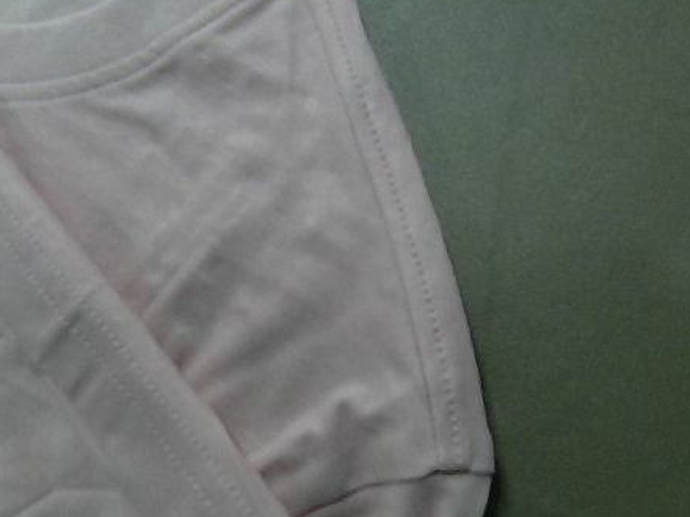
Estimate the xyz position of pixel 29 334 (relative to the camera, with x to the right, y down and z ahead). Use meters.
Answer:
(-0.076, 0.018, 0.175)

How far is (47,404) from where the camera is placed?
0.569 feet

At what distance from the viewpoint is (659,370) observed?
154 millimetres

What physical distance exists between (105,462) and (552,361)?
0.347ft

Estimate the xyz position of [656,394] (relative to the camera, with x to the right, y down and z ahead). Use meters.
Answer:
(0.067, 0.029, 0.153)

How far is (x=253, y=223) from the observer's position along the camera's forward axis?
0.174 meters

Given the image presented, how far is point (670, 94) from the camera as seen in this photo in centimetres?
16.3

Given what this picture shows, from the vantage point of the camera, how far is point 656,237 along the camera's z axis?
159mm

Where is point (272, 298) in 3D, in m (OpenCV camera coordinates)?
(-0.017, 0.009, 0.170)

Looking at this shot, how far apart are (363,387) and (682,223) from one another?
3.10 inches

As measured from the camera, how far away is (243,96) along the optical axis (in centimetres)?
17.9

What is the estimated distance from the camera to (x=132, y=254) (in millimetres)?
178

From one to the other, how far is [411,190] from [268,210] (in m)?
0.034

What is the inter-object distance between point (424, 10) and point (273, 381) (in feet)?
0.311

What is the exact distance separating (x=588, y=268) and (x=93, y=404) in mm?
118

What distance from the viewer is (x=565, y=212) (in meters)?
0.163

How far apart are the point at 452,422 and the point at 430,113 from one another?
71 mm

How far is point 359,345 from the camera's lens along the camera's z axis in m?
0.165
